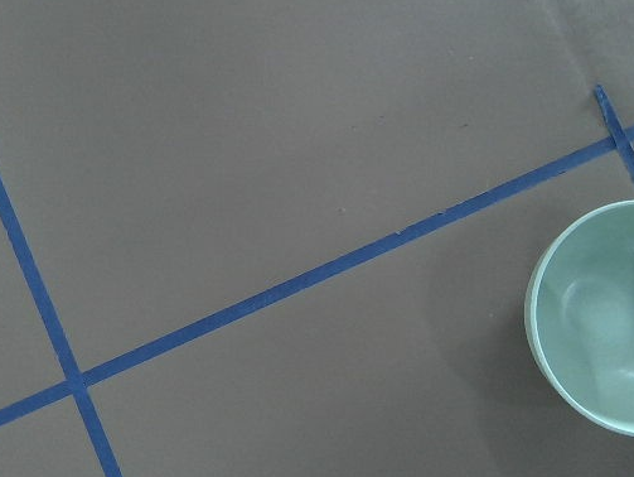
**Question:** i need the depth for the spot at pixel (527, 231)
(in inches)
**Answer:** 15.6 in

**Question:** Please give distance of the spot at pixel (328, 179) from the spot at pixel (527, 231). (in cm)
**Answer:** 13.8 cm

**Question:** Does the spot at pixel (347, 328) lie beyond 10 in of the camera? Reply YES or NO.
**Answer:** YES

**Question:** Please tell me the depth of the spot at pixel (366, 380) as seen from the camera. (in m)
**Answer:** 0.383 m

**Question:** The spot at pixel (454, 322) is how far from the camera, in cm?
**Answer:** 38.9 cm

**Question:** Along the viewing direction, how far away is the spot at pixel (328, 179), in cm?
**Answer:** 39.7 cm

